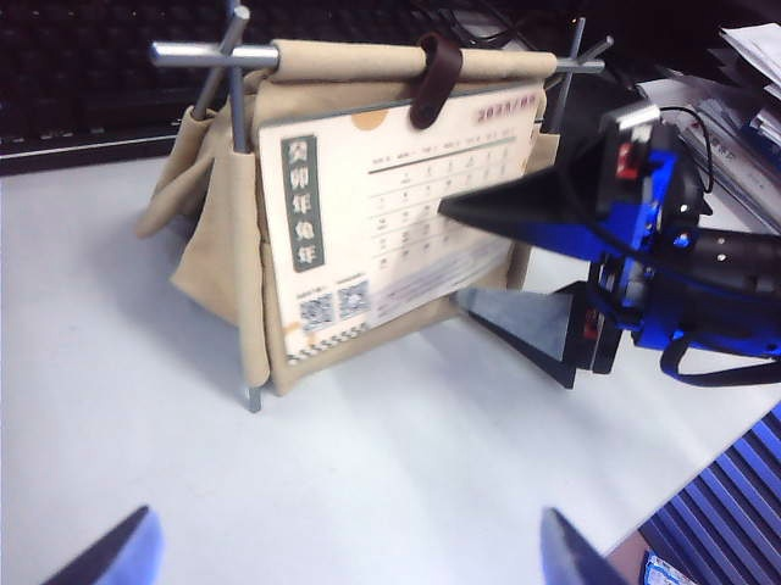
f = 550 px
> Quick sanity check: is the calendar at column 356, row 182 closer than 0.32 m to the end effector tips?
Yes
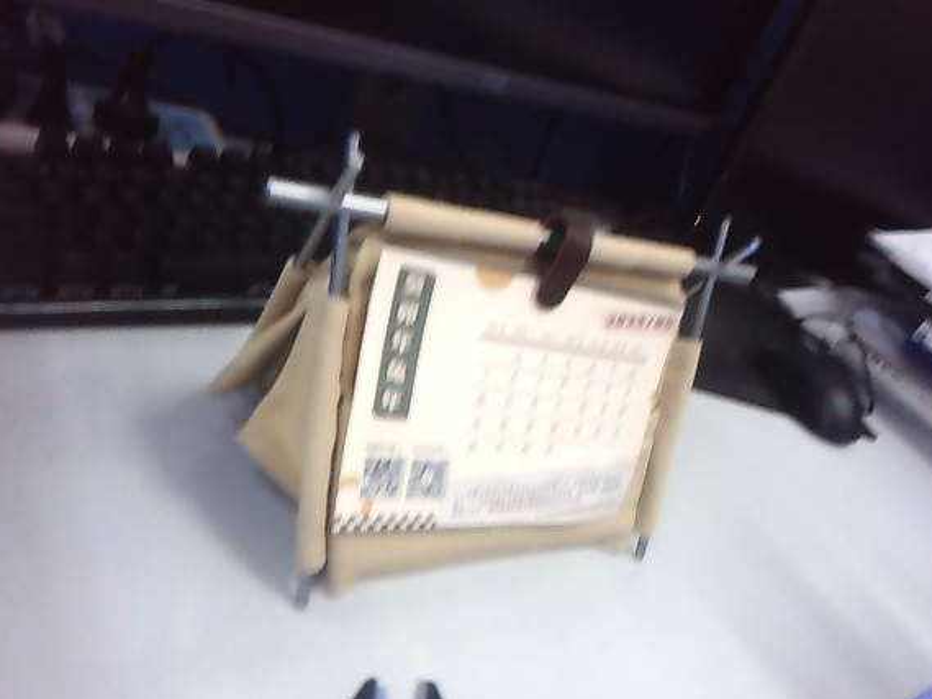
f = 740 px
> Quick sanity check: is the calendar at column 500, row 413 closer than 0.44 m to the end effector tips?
Yes
